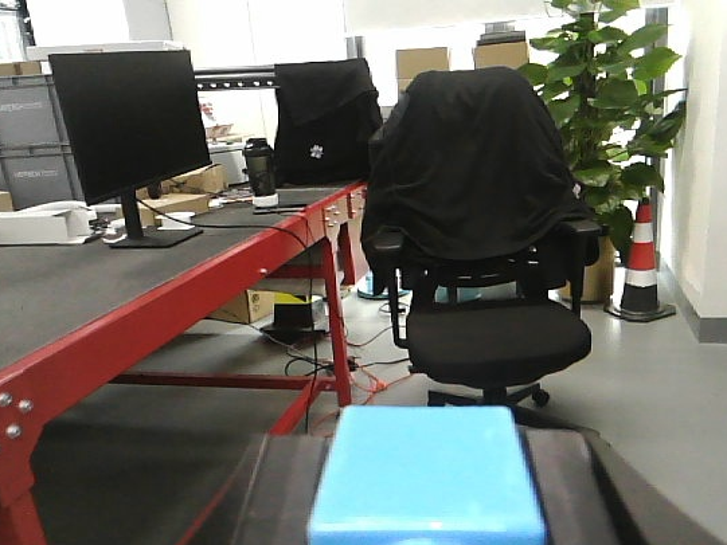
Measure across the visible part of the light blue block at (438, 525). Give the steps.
Actual size ≈ 2.8 cm
Edges: (309, 525), (543, 525)
Size in pixels = 543 - 309 = 234 px
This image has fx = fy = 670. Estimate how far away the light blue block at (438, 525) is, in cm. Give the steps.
Depth = focal length · actual size / size in pixels = 670 · 2.8 / 234 = 8.0 cm
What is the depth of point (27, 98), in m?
2.123
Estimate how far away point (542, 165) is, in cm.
201.3
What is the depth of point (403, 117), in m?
2.020
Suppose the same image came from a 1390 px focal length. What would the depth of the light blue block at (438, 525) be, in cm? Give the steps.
Depth = focal length · actual size / size in pixels = 1390 · 2.8 / 234 = 16.6 cm
